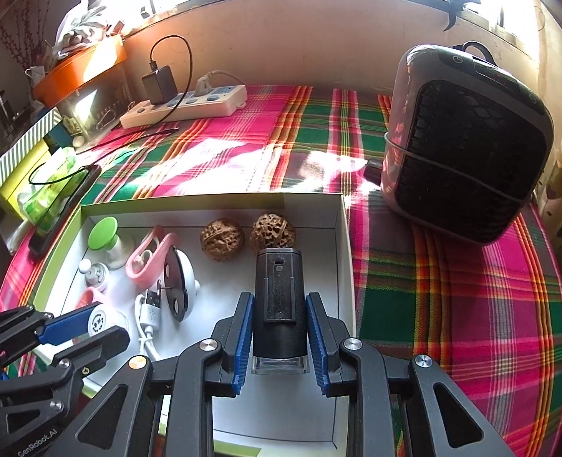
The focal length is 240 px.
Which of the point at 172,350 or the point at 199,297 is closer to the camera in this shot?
the point at 172,350

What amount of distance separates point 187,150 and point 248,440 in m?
0.288

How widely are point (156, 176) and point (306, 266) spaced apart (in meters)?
0.195

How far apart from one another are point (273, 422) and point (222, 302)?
81 mm

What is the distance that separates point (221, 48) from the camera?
1.176 ft

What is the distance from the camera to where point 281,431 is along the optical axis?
0.300ft

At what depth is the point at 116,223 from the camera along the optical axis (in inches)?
6.10

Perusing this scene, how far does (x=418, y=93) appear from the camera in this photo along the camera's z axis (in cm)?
9.9

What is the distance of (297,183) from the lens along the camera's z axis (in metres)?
0.206

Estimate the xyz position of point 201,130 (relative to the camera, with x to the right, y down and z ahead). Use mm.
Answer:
(-108, -136, 293)

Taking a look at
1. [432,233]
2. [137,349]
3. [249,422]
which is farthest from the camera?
[432,233]

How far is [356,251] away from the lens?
158 mm

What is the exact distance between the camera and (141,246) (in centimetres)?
15.3

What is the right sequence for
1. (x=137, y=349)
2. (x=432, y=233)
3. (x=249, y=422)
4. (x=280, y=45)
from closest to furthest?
1. (x=249, y=422)
2. (x=137, y=349)
3. (x=432, y=233)
4. (x=280, y=45)

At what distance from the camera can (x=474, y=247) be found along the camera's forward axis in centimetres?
14.9

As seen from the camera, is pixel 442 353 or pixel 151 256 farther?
pixel 151 256

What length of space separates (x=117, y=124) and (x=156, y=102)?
16.5 cm

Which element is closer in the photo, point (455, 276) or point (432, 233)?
point (455, 276)

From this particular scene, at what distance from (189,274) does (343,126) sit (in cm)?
24.7

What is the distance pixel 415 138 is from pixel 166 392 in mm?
172

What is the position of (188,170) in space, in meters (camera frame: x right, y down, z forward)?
(-0.099, -0.063, 0.234)

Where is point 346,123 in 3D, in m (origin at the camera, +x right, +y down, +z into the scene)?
(0.084, -0.135, 0.274)

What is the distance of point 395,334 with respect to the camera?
0.120 meters
